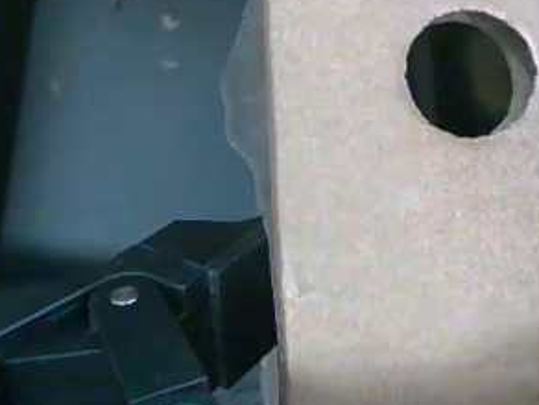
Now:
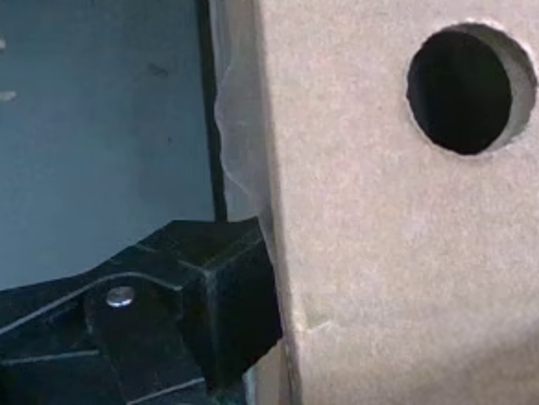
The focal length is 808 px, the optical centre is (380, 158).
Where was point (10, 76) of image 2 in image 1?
[176, 50]
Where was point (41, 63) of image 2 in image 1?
[204, 48]
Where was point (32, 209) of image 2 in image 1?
[166, 162]
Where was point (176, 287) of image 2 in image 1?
on the gripper
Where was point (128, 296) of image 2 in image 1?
on the gripper
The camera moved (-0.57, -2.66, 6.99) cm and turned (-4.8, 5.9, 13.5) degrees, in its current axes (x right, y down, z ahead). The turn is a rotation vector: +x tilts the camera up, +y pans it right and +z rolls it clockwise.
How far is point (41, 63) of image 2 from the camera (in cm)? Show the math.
In image 1: (204, 48)
Lens distortion: small
Corrected for the turn = (204, 48) rotated by (4.8, -5.9, -13.5) degrees = (82, 31)
Parallax in x = 82 - 41 = 41 px
Pixels from centre = 82 - 380 = -298 px
Depth = (focal length · move right - pixels from centre · move ahead) / parallax = (808 · (-0.57) - (-298) · 6.99) / 41 = (-460.56 - (-2083.02)) / 41 = 1622.46 / 41 = 39.6 cm
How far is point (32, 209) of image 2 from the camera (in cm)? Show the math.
In image 1: (166, 162)
Lens distortion: small
Corrected for the turn = (166, 162) rotated by (4.8, -5.9, -13.5) degrees = (74, 155)
Parallax in y = 155 - 209 = -54 px
Pixels from centre = 155 - 158 = -3 px
Depth = (focal length · move down - pixels from centre · move ahead) / parallax = (808 · (-2.66) - (-3) · 6.99) / (-54) = (-2149.28 - (-20.97)) / (-54) = -2128.31 / (-54) = 39.4 cm
